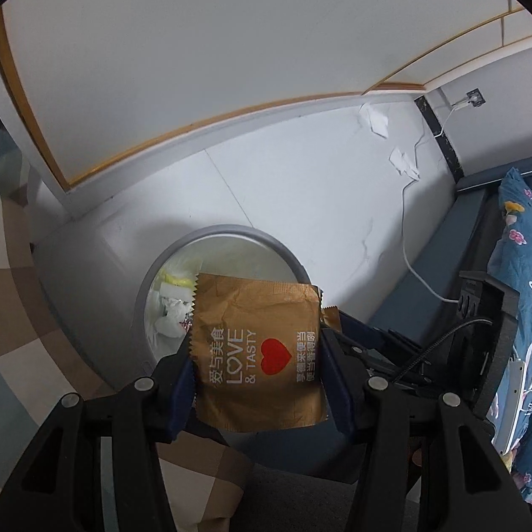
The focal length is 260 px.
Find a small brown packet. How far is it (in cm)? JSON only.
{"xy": [253, 351], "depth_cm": 9.1}
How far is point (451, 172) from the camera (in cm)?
105.3
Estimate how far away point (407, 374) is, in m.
0.134
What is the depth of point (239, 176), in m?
0.535
